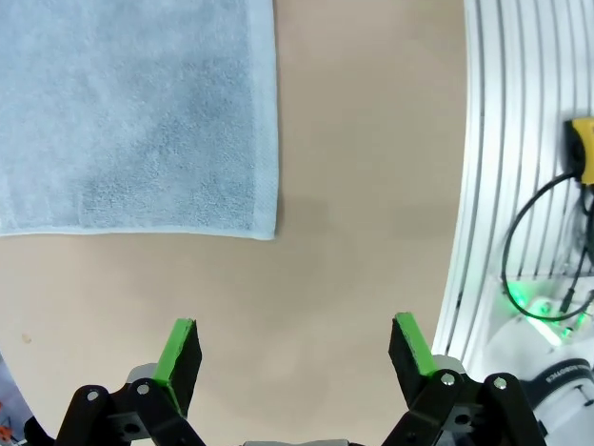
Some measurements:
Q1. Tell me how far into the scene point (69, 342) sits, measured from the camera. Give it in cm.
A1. 33.4

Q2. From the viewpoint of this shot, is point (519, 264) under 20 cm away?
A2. No.

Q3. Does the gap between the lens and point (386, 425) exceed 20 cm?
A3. Yes.

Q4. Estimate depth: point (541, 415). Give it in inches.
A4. 11.0

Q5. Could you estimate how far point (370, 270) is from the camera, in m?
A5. 0.274

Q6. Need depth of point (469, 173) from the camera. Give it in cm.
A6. 37.8

